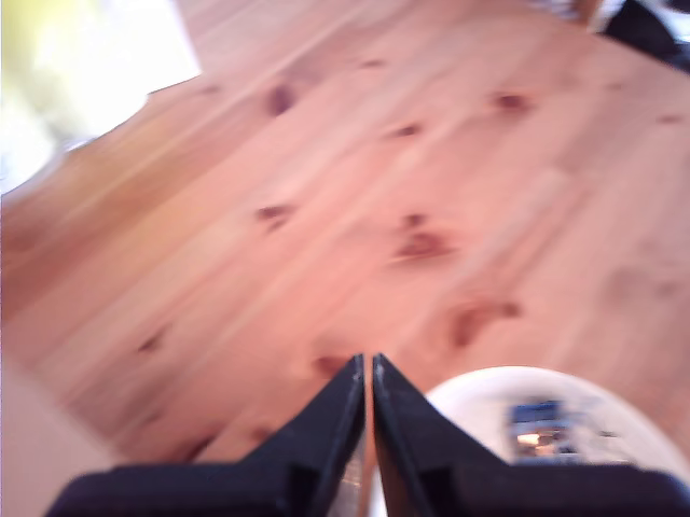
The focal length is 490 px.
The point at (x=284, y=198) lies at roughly 45cm from the camera.
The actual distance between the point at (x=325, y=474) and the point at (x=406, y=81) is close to 50cm.
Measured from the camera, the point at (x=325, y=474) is 8cm away.
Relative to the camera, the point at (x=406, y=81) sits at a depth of 52cm.
